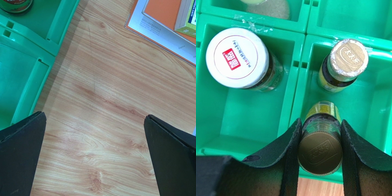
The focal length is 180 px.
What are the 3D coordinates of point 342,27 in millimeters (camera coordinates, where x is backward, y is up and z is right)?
(-279, 109, 75)

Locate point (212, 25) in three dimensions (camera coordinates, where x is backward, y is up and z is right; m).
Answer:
(-0.225, 0.081, -0.090)

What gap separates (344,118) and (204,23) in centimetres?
21.7

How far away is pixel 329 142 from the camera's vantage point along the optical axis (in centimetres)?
11.0

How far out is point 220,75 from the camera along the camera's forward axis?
200 millimetres

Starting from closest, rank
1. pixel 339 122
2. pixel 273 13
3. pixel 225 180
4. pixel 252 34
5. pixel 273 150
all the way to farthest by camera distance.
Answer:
pixel 225 180, pixel 273 150, pixel 339 122, pixel 252 34, pixel 273 13

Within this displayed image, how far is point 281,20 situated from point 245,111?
14.9 cm

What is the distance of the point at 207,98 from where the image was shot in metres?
0.251

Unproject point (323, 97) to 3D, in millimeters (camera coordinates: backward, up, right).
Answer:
(-280, 1, 46)

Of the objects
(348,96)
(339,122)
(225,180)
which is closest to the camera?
(225,180)

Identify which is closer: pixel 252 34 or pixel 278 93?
pixel 252 34

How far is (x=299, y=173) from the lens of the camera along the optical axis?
24.1 cm

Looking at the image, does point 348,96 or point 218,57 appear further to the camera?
point 348,96

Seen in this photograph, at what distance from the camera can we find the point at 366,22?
0.275m

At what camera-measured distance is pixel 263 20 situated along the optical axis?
215 mm

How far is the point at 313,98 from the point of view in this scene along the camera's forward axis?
28.1 cm

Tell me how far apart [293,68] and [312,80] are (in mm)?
74

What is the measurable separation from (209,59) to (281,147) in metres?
0.149

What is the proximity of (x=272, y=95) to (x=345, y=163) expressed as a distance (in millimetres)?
200

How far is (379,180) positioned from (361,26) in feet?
0.913

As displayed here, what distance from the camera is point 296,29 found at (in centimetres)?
21.0

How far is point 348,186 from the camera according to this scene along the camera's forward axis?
9.0cm
